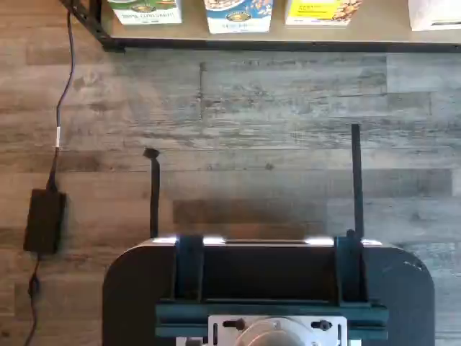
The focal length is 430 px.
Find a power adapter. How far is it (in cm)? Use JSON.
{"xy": [42, 238], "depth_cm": 97.9}
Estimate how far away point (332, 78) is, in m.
0.988
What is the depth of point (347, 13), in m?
0.847
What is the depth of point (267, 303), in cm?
58.1
